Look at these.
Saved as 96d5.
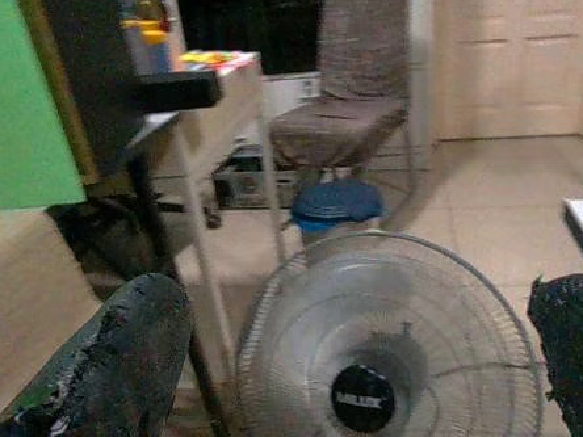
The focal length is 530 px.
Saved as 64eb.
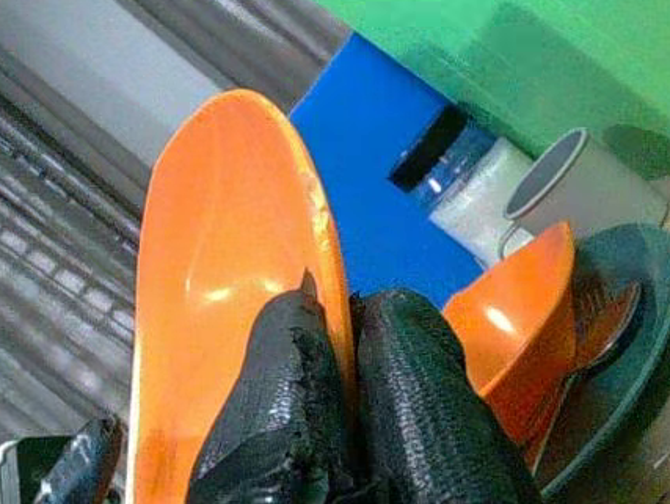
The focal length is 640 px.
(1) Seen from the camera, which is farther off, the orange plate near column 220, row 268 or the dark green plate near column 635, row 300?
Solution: The dark green plate
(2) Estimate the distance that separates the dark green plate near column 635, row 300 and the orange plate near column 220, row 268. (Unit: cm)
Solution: About 26.9 centimeters
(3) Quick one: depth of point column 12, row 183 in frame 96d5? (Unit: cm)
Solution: About 54.5 centimeters
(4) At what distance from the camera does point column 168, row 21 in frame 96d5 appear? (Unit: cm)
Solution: About 100.7 centimeters
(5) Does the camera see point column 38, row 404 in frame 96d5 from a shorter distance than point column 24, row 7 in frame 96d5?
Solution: Yes
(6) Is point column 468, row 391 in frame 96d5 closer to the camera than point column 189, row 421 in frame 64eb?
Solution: No
